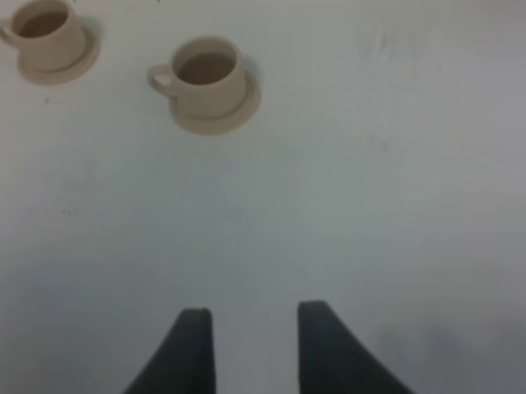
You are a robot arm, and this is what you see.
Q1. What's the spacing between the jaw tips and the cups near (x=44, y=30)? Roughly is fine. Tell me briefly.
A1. Measured from the fingertips, the cups near (x=44, y=30) is 38 centimetres away.

